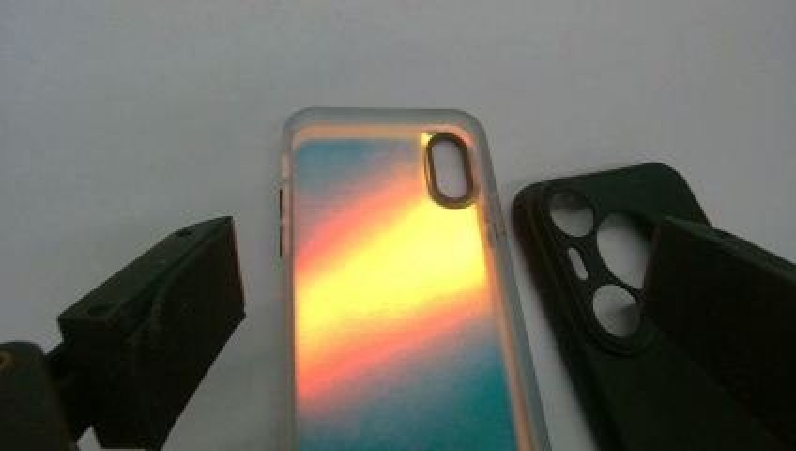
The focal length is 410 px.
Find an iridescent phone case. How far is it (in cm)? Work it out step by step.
Position in the image: (404, 290)
Opposite edges: (292, 281), (513, 277)
Size in pixels = √((513 - 292)² + (281 - 277)²) = 221 px
Actual size ≈ 7.5 cm
Distance from the camera = focal length · actual size / size in pixels = 410 · 7.5 / 221 = 13.9 cm
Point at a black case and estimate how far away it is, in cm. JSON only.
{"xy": [607, 277], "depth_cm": 13.7}
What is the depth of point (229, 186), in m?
0.141
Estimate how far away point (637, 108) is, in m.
0.188
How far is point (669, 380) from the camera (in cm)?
12.8
